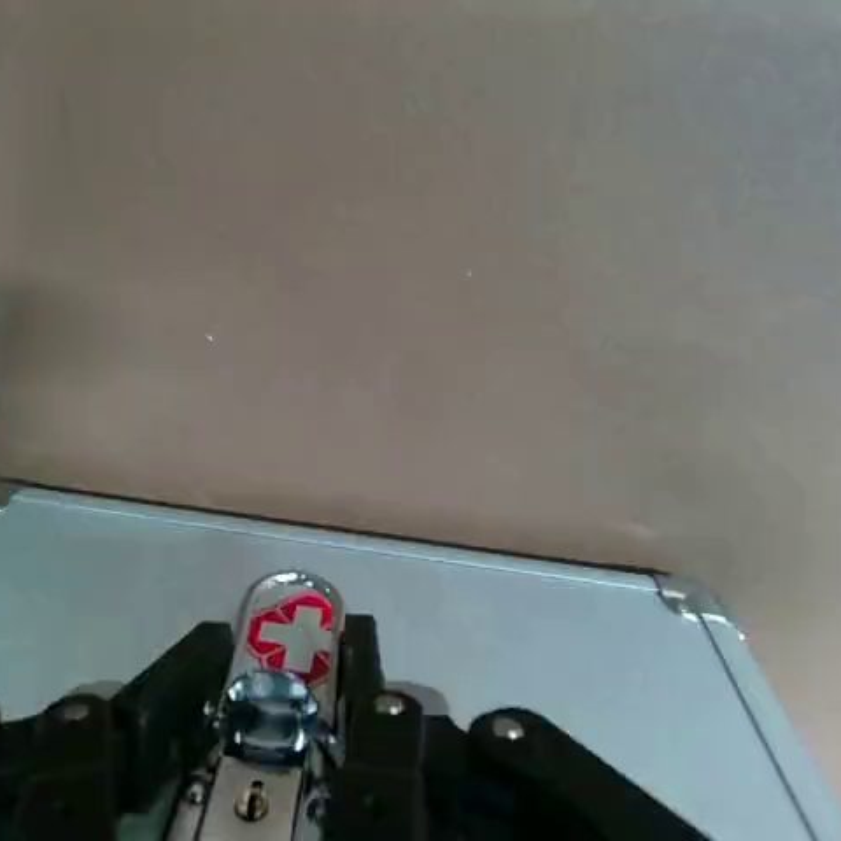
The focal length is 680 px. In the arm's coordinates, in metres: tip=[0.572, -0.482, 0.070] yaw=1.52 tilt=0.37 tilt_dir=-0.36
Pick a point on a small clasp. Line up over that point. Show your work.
Small clasp: pixel (288, 640)
Where the gripper would land: (286, 640)
Gap right in the image ≈ -0.001 m
Gap up in the image ≈ -0.004 m
Image right, in the arm's axes = (cos(yaw), sin(yaw)) = (cos(1.52), sin(1.52)) = (0.051, 0.999)
Image up, in the arm's axes = (-sin(yaw), cos(yaw)) = (-0.999, 0.051)
Move = gap right × image right + gap up × image up = -0.001 × (0.051, 0.999) + (-0.004) × (-0.999, 0.051) = (0.004, -0.001) m
Target = tip + move = (0.572, -0.482) + (0.004, -0.001) = (0.576, -0.483) m
Distance to move = √(0.004² + (-0.001)²) = 0.004 m
Lined up already (within 0.02 m)? 0.004 < 0.02, so yes
